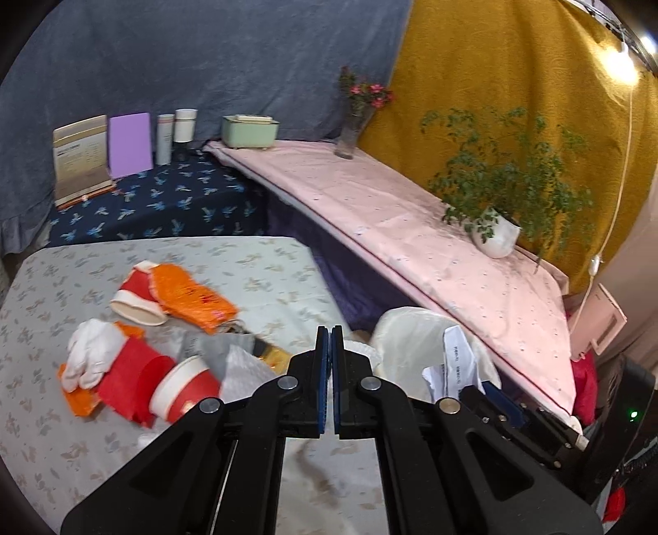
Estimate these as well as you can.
Looking at point (215, 277) and point (148, 143), the one further back is point (148, 143).
Relative to the camera, point (493, 330) sits at a depth of 41.0 centimeters.
Between point (255, 98) and point (511, 135), the one that lies farther from the camera is point (255, 98).
